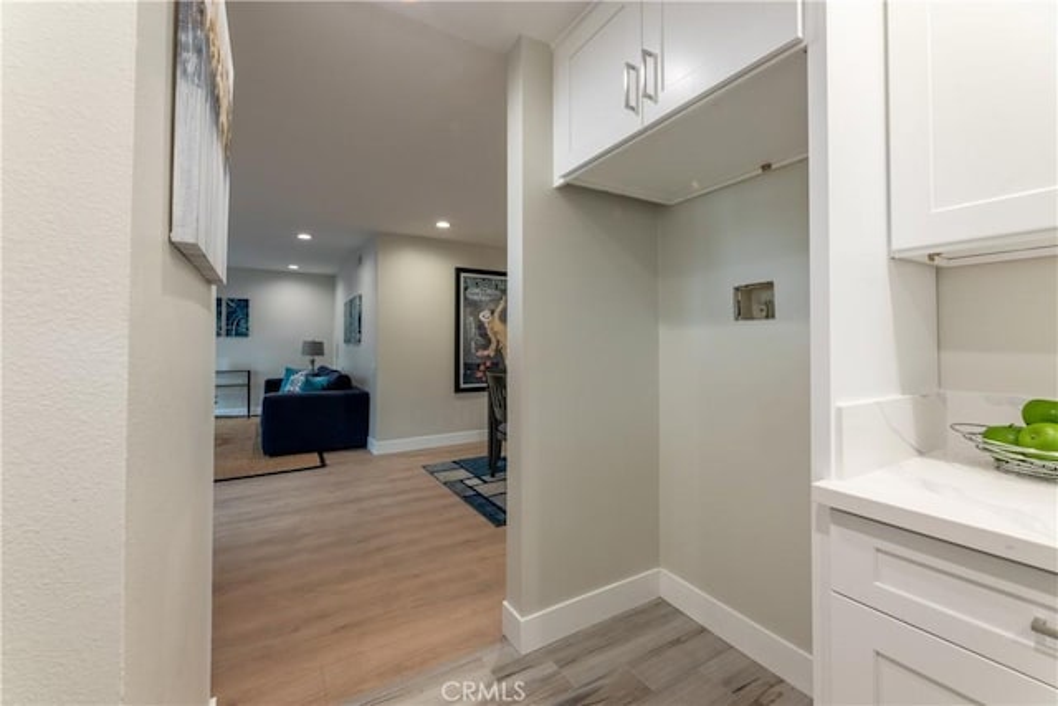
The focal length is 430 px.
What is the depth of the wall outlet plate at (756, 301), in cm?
164.7
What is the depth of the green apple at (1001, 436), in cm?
94.1
